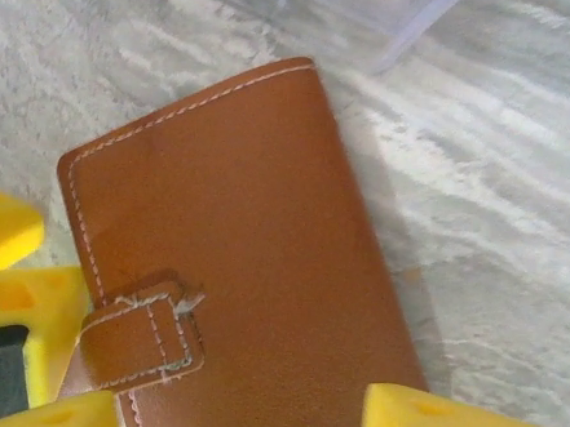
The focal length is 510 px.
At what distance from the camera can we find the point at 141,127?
0.412 ft

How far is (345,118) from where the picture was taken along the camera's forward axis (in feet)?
0.44

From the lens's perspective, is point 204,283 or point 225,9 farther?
point 225,9

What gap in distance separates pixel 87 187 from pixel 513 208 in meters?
0.10

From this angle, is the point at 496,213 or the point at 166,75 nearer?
the point at 496,213

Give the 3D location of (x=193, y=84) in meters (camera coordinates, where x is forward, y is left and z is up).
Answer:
(0.148, 0.027, 0.038)

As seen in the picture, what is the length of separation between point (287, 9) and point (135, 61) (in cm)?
5.0

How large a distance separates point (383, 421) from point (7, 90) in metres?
0.16

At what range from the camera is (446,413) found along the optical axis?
0.08m

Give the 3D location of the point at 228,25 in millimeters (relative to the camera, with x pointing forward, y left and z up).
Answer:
(146, 17, 55)

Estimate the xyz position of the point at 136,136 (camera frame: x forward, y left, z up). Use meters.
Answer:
(0.126, 0.038, 0.020)

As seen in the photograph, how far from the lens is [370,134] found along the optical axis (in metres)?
0.13

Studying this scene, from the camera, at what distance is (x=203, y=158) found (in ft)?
0.40

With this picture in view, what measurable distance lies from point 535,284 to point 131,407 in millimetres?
99

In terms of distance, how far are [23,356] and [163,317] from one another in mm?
32

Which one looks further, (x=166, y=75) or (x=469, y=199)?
(x=166, y=75)

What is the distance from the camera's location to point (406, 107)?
13.1cm

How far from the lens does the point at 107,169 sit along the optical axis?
12.6cm

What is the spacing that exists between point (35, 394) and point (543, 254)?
0.12 meters

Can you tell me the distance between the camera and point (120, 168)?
12.6 centimetres

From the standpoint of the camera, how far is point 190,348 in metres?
0.12
